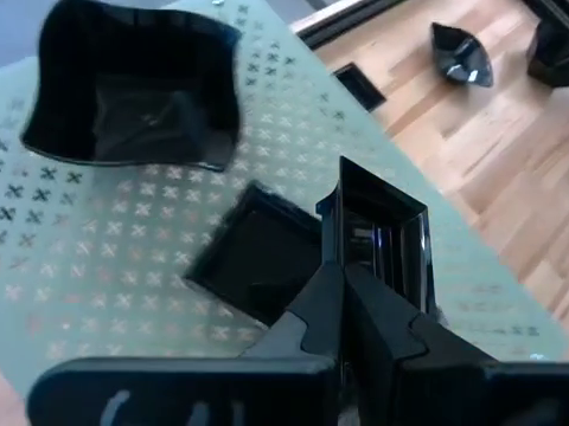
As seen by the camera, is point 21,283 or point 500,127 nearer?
point 21,283

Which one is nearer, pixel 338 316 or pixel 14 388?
pixel 338 316

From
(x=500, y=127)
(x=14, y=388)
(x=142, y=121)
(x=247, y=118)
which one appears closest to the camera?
(x=14, y=388)

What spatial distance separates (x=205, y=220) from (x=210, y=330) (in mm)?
54

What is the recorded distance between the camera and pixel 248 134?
222 mm

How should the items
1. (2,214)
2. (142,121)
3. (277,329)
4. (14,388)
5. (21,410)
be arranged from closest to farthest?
(277,329)
(14,388)
(2,214)
(142,121)
(21,410)

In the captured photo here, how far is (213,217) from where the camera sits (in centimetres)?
20.1

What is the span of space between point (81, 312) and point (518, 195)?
0.471m

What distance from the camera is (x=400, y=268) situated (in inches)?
5.38

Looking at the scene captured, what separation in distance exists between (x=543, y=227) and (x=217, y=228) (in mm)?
424

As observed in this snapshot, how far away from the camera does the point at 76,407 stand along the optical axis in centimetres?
3.7

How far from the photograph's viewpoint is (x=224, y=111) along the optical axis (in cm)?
19.5

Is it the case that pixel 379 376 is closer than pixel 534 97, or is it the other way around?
pixel 379 376

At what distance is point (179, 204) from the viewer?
0.655 feet

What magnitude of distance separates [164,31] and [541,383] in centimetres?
21.7

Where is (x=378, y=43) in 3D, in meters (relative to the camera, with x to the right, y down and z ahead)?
(0.121, -0.218, 0.484)

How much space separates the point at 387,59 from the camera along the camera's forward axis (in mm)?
477

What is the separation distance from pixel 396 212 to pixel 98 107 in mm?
156

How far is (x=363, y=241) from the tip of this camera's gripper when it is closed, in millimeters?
33

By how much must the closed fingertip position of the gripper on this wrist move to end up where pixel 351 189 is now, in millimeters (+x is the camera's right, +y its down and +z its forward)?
(6, -28, 25)

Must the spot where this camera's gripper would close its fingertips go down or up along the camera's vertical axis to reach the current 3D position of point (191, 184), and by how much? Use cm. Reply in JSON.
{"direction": "up", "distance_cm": 3.5}

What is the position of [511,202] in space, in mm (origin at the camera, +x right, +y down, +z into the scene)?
(274, -12, 443)

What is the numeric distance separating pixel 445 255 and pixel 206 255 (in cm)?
13.7

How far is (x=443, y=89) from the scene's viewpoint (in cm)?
48.3

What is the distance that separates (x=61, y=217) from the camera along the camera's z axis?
0.185 metres

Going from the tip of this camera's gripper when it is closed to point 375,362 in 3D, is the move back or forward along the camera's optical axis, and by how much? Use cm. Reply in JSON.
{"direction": "back", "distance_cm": 3.7}

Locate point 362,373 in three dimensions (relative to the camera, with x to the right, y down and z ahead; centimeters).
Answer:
(1.7, 3.5, 8.1)
